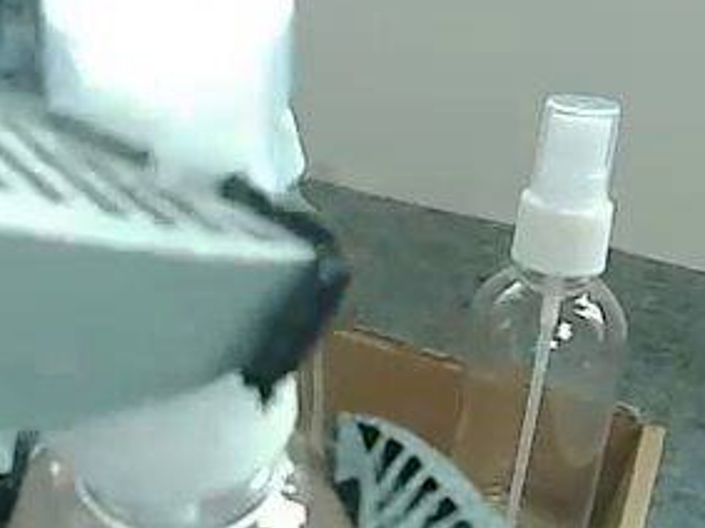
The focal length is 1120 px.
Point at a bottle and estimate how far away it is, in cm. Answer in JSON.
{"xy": [546, 334], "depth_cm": 28.8}
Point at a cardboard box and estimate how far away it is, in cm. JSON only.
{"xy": [374, 374], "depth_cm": 36.2}
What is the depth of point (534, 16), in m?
0.459
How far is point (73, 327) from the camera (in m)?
0.073
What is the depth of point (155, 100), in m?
0.080
